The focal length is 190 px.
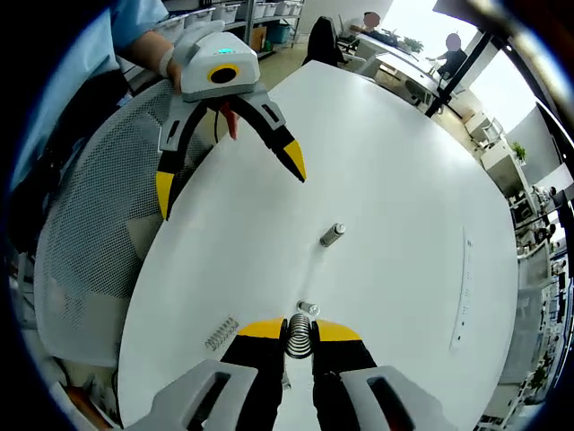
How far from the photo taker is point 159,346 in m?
0.173

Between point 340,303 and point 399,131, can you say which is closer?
point 340,303

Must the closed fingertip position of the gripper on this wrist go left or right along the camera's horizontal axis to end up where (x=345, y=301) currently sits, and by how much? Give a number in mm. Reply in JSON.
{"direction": "right", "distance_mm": 65}

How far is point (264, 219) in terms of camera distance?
0.849ft

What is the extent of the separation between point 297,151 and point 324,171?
0.112 meters

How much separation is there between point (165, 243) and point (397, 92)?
3884 mm

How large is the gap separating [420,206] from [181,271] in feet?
1.405

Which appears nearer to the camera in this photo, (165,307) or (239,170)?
(165,307)

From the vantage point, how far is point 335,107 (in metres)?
0.383

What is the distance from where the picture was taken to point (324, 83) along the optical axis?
42.2cm

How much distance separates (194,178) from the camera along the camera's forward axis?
0.260 m

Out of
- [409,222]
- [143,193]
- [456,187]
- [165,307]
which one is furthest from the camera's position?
[456,187]

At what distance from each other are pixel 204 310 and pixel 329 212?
22.2cm

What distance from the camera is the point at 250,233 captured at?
0.816 feet

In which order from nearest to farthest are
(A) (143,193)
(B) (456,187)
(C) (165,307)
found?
(C) (165,307) < (A) (143,193) < (B) (456,187)

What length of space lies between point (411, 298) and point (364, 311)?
0.095m

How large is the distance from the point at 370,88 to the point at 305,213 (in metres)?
0.550

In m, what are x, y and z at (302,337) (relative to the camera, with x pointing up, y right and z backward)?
(-0.063, 0.005, -0.098)

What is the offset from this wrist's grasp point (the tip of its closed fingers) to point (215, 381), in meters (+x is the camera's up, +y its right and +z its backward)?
(0.008, -0.032, 0.079)

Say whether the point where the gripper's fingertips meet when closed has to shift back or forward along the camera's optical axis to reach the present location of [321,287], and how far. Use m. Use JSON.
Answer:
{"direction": "forward", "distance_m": 0.116}

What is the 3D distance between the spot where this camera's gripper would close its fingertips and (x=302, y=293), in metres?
0.112

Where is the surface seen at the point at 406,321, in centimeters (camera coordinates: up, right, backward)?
(-15.0, 18.1, -24.3)

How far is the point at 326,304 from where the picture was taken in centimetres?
23.5

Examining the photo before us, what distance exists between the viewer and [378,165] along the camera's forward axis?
337 mm

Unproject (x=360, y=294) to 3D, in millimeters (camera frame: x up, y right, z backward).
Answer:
(-93, 93, -247)

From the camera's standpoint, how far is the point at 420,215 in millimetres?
316

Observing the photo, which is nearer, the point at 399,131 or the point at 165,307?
the point at 165,307
